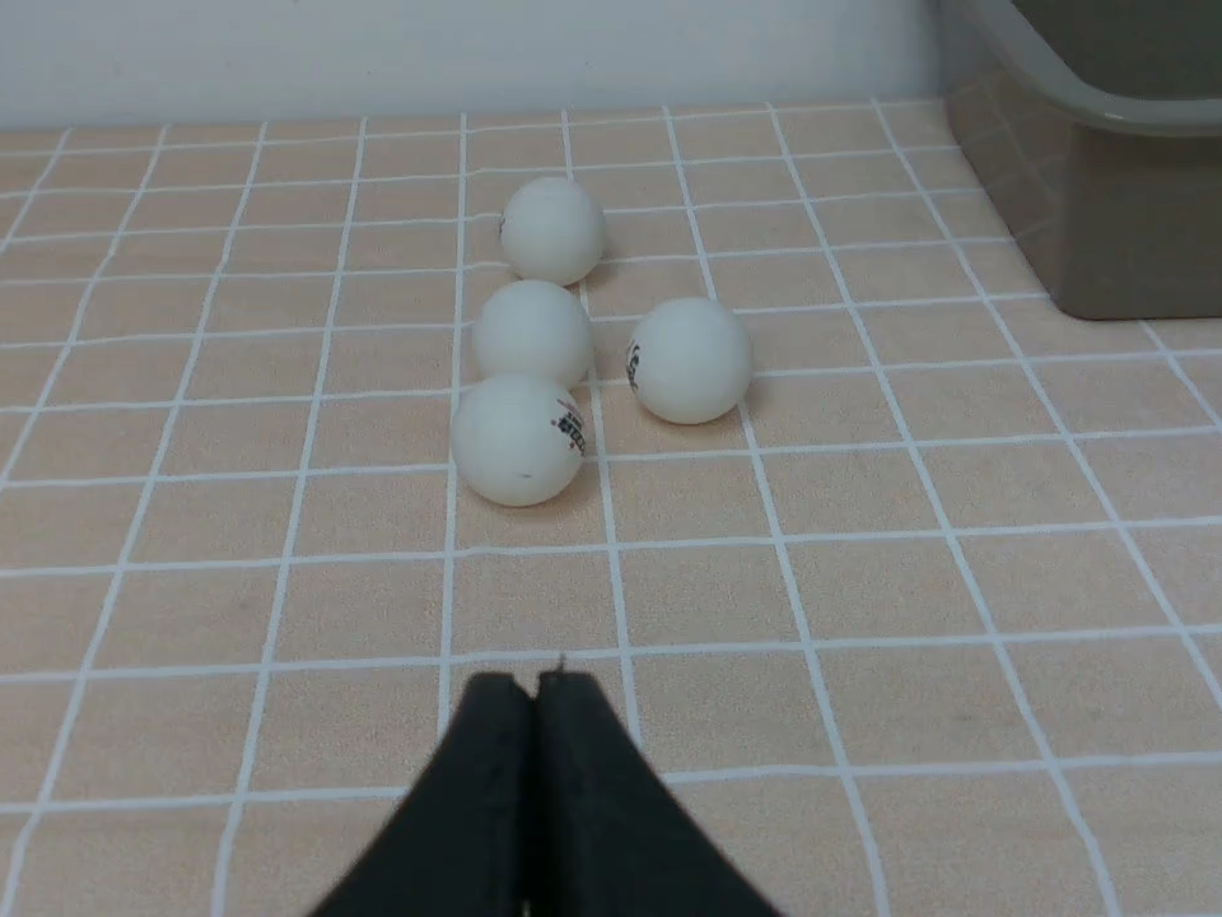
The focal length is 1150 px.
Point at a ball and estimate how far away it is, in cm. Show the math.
Position in the image: (688, 354)
Edge pixels: (626, 361), (752, 361)
Size in pixels = 752 - 626 = 126 px
Real size ≈ 3.9 cm
Distance from the camera = focal length · real size / size in pixels = 1150 · 3.9 / 126 = 35.6 cm
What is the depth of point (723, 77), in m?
0.566
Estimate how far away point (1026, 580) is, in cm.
31.6
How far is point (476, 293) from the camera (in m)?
0.440
